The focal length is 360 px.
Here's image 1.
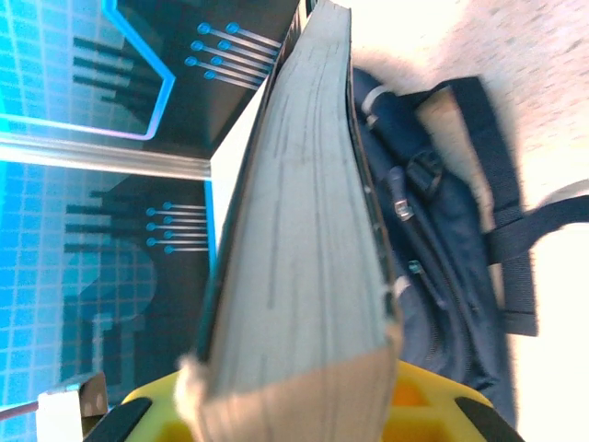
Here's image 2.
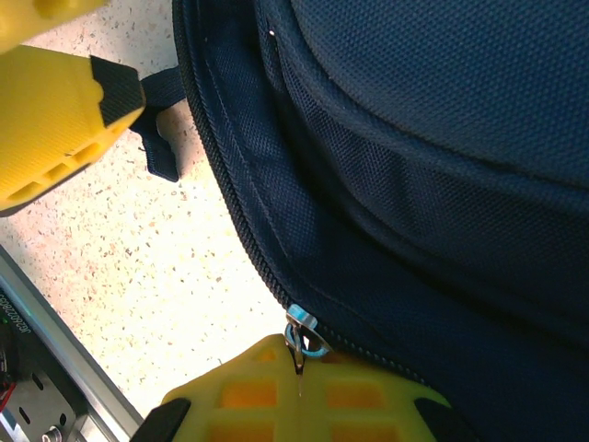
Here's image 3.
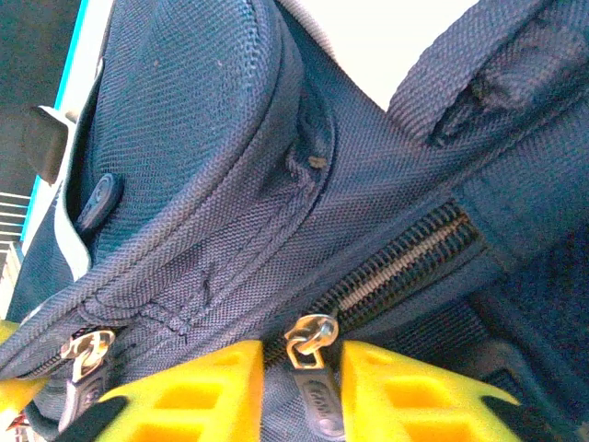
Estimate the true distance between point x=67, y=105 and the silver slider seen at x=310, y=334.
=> 60.6 centimeters
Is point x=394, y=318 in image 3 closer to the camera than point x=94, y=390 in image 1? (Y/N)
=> Y
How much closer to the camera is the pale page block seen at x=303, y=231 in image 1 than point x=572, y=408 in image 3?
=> 2.1 centimeters
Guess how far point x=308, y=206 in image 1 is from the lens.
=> 6.2 centimeters
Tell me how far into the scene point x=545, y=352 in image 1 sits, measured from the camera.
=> 24.2 centimeters
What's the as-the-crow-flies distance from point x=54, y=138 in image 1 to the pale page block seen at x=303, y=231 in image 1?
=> 89.4 centimeters
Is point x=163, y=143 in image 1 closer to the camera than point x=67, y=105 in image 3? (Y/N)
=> N
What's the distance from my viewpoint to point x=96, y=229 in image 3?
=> 12.8 centimeters
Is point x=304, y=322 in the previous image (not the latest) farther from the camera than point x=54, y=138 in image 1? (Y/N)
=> N
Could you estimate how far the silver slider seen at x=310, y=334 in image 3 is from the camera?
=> 8.6 centimeters
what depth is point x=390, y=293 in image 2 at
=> 8.9 centimeters
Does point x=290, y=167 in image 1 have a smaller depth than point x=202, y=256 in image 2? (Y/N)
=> Y
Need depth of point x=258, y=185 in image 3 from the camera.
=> 8.1 centimeters
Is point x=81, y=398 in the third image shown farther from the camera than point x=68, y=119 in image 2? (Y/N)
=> N
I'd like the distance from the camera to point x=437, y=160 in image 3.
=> 7.4 centimeters
